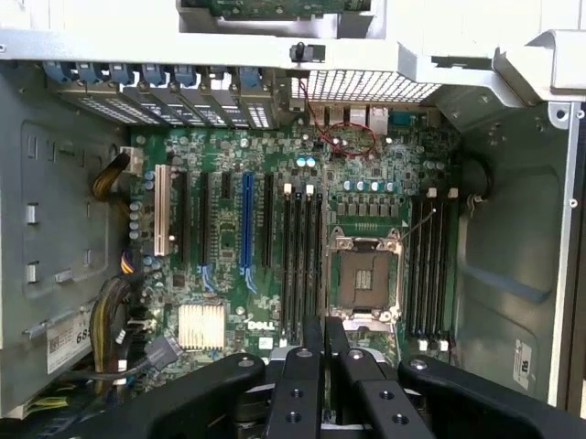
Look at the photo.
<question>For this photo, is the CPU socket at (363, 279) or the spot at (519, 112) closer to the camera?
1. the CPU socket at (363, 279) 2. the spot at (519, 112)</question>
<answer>2</answer>
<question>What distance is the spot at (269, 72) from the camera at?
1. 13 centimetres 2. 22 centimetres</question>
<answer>2</answer>
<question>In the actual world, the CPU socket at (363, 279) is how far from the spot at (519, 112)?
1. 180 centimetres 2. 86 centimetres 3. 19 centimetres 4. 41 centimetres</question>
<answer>3</answer>
